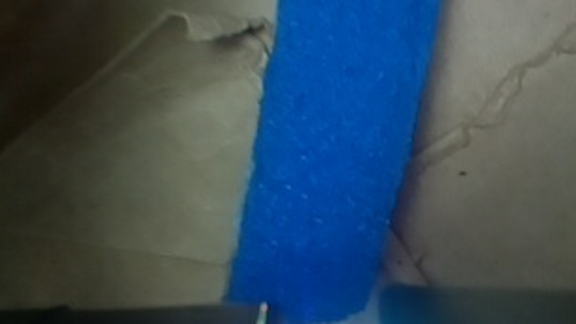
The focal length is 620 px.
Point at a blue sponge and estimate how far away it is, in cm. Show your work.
Position in the image: (356, 27)
Opposite edges: (261, 119), (410, 146)
Span in the image = sqrt((410 - 261)^2 + (146 - 119)^2) = 151 px
Real span ≈ 2.6 cm
Depth = focal length * real span / span in the image = 620 * 2.6 / 151 = 10.7 cm
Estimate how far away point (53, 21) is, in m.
0.13
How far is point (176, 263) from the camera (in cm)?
13.8
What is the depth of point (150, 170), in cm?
13.6
